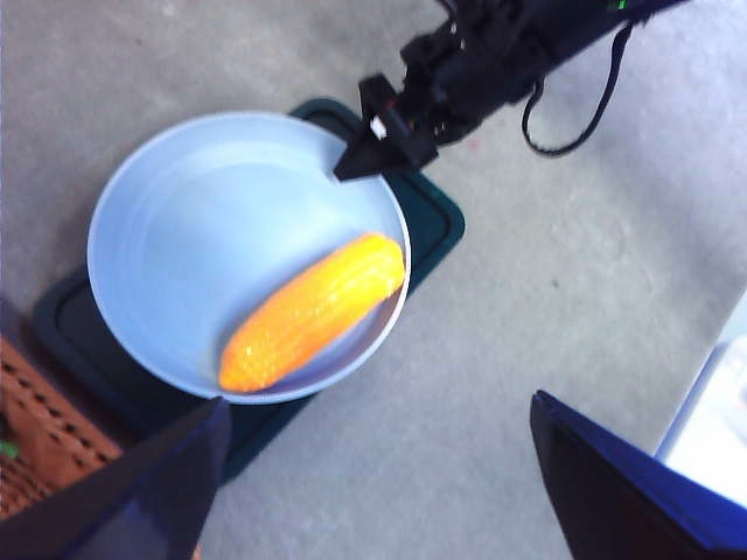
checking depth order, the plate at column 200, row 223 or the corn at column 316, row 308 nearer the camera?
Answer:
The closer one is the corn.
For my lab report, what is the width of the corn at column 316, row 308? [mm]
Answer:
I'd put it at 46 mm.
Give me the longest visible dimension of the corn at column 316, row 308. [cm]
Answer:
It comes to about 13.9 cm.
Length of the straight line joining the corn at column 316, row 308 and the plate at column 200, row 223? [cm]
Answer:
My estimate is 11.5 cm.
